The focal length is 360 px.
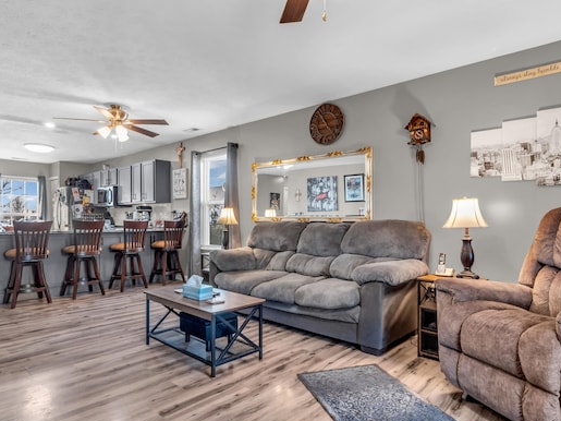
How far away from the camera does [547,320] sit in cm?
186

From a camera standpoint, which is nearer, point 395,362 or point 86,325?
point 395,362

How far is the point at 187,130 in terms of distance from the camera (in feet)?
19.0

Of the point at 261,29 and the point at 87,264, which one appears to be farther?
the point at 87,264

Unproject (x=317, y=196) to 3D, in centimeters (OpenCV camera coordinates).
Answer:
(46, -16, 448)

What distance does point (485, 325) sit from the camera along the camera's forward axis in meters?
1.87

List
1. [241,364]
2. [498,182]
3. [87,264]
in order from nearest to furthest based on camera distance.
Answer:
[241,364]
[498,182]
[87,264]

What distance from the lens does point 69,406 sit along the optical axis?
6.55 feet

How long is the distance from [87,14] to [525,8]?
2977 mm

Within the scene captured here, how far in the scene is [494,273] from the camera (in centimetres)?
318

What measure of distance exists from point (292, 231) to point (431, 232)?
1546 mm

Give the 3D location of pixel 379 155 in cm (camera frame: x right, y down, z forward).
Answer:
(107, -59, 394)

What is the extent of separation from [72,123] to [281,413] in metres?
5.13

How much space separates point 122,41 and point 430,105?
2824 mm

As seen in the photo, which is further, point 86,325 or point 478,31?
point 86,325

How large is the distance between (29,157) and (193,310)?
794 cm

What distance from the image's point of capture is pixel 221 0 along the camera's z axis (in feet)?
7.91

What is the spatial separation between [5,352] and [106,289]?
8.44 ft

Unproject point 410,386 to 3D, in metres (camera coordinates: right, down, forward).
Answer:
(0.83, 1.12, 2.26)

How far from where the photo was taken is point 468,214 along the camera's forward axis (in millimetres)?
2820

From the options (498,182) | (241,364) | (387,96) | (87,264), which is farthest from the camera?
(87,264)

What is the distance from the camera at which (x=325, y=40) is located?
2.97m

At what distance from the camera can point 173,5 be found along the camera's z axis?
246cm
